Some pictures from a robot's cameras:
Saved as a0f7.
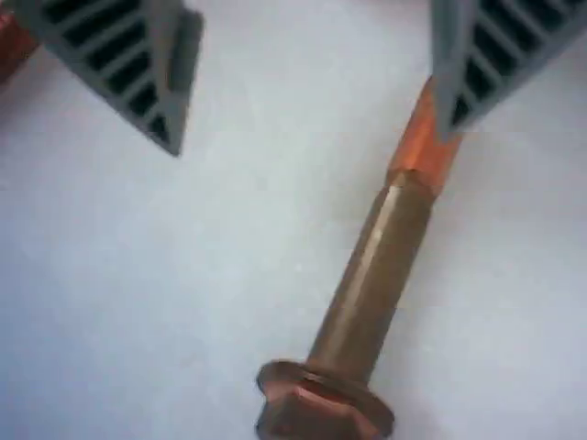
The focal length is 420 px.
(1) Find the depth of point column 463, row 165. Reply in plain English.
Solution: 0.158 meters, roughly.
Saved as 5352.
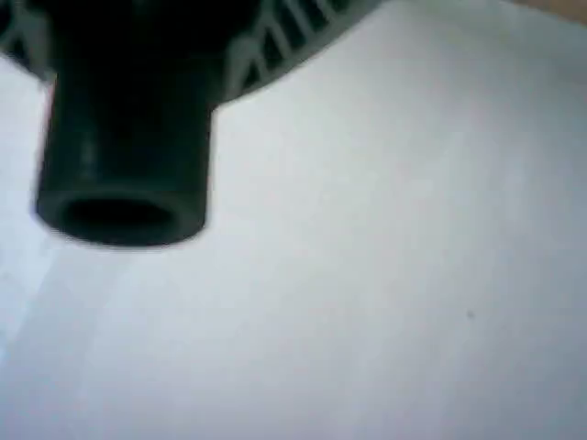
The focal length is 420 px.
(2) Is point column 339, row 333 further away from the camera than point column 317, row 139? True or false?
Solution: True
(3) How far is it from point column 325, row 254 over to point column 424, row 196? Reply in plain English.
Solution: Estimated: 0.061 meters.
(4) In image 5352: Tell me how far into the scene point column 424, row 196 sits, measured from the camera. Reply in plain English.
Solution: Roughly 0.219 meters from the viewpoint.
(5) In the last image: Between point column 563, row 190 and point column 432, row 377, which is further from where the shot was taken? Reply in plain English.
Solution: Point column 432, row 377, it's more distant.
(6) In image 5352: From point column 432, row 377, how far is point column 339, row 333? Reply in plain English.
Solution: Approximately 0.065 meters.
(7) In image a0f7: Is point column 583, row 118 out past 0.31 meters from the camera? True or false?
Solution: False
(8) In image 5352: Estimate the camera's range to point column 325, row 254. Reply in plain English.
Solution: Around 0.229 meters.
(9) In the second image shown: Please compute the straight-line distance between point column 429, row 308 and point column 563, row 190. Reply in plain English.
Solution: Just about 0.094 meters.
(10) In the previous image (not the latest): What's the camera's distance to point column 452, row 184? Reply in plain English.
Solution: Somewhere near 0.161 meters.
